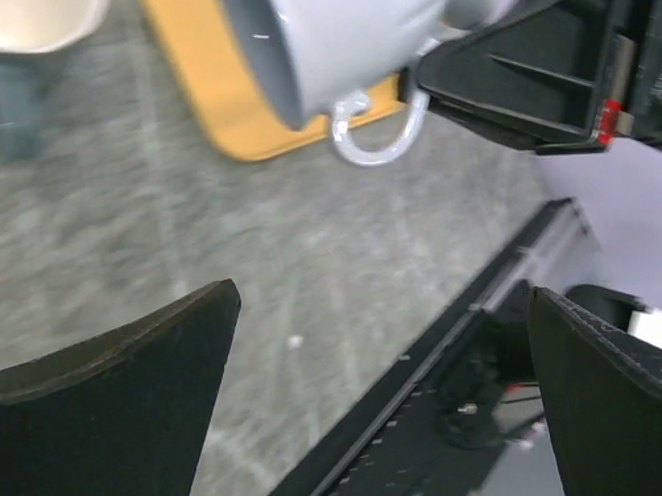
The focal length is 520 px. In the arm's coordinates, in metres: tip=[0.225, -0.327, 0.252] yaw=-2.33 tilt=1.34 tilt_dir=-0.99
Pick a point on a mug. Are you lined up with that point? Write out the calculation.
Mug: at (336, 0)
Going straight down, the gripper lands at: (122, 359)
Error right in the image ≈ -0.024 m, ignoring height (the point only appears right of the landing spot because of the viewpoint)
Error up in the image ≈ 0.091 m
Image right, in the arm's axes = (cos(yaw), sin(yaw)) = (cos(-2.33), sin(-2.33)) = (-0.688, -0.725)
Image up, in the arm's axes = (-sin(yaw), cos(yaw)) = (0.725, -0.688)
Move = error right × image right + error up × image up = -0.024 × (-0.688, -0.725) + 0.091 × (0.725, -0.688) = (0.082, -0.045) m
Target = tip + move = (0.225, -0.327) + (0.082, -0.045) = (0.307, -0.372) m
Distance to move = √(0.082² + (-0.045)²) = 0.094 m
Lined up (within 0.02 m)? 0.094 ≥ 0.02, so no
